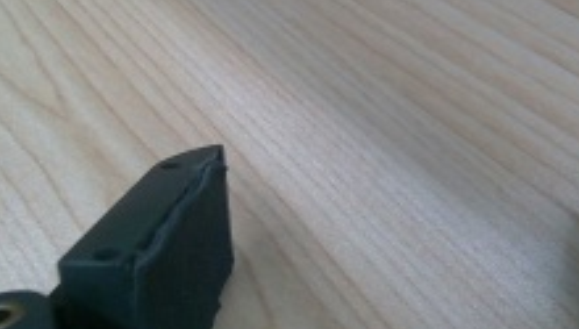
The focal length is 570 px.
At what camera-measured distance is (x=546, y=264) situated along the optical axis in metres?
0.101

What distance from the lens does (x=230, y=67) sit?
0.429ft

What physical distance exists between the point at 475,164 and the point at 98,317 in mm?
75

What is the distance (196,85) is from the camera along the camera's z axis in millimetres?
130

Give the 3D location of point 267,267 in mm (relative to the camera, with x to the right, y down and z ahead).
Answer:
(-4, 19, 108)

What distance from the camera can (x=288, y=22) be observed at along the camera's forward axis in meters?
0.135

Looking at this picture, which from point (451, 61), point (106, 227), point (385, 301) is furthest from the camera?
point (451, 61)

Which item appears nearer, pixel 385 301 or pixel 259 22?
pixel 385 301

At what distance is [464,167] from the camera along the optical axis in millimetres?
112

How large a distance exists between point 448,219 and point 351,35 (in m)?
0.050

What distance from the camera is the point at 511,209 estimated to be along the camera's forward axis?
4.19 inches

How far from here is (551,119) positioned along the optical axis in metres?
0.114

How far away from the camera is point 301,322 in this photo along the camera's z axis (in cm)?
10.3

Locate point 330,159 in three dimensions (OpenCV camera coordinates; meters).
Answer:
(0.009, -0.001, 0.117)

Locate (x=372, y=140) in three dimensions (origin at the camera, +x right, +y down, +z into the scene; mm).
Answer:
(17, -5, 117)

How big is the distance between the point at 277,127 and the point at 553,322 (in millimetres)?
66

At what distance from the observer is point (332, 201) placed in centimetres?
11.3

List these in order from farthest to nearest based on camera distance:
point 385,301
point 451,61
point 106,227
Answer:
point 451,61 → point 385,301 → point 106,227

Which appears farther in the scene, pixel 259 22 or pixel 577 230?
pixel 259 22

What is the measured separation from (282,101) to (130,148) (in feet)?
0.108

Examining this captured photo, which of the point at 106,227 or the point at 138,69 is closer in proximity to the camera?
the point at 106,227

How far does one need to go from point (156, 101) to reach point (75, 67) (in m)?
0.022
